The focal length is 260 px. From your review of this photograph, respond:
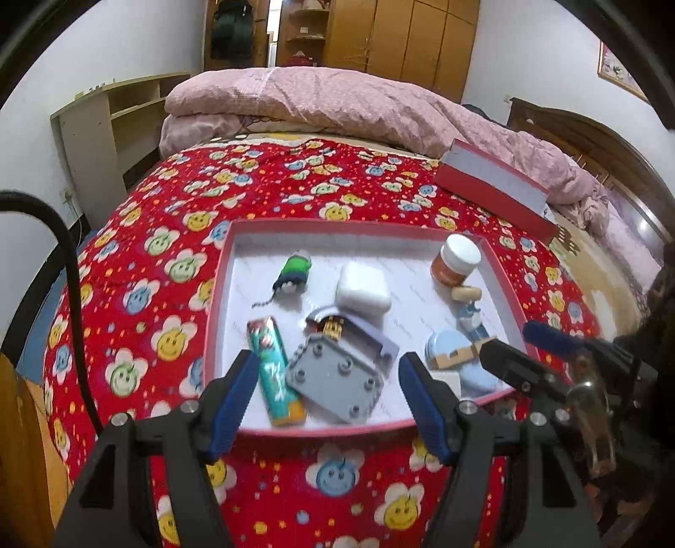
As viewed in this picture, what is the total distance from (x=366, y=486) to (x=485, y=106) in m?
3.138

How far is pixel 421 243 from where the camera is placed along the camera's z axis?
26.5cm

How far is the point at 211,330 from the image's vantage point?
161 mm

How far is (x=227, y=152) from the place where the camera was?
445 mm

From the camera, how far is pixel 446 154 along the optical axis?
1.534ft

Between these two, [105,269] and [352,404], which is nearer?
[352,404]

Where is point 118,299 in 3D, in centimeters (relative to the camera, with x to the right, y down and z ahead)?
(-19.9, 1.1, 18.8)

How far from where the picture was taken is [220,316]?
0.602ft

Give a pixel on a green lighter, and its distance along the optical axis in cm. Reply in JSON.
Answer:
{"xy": [276, 374], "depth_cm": 16.7}

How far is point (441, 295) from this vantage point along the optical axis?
243mm

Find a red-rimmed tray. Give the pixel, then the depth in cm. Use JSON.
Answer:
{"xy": [220, 295], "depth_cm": 18.6}

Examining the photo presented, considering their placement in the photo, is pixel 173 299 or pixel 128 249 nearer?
pixel 173 299

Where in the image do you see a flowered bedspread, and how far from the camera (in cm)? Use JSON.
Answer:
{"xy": [147, 274], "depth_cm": 20.9}

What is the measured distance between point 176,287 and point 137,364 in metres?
0.079

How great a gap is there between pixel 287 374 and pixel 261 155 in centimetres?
42.4

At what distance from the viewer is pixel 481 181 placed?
0.386 metres

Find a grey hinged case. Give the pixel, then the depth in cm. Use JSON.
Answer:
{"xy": [337, 379], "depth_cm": 17.6}

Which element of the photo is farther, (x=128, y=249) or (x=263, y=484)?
(x=128, y=249)

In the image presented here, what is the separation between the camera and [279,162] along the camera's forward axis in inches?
16.31

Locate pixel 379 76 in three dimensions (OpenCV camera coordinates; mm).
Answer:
(569, -2270, 2046)

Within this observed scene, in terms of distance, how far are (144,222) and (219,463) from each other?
11.20 inches
